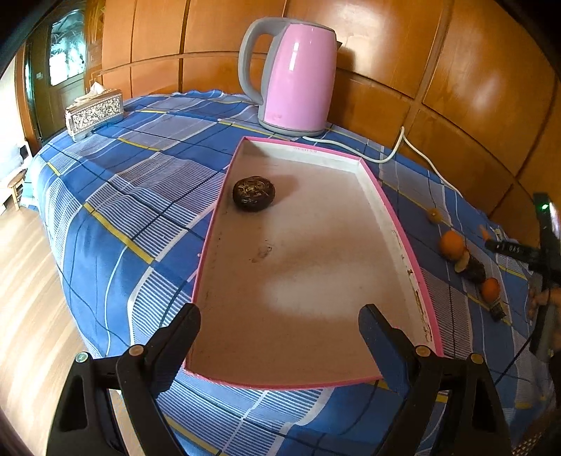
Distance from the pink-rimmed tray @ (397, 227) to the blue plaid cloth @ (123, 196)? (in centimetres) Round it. 32
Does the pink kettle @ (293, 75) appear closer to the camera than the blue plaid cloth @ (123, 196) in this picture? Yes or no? no
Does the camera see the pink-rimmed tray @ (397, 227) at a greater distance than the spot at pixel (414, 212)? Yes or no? no
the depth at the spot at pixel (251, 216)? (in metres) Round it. 0.21
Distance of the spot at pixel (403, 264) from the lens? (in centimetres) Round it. 19
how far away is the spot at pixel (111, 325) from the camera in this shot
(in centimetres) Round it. 15
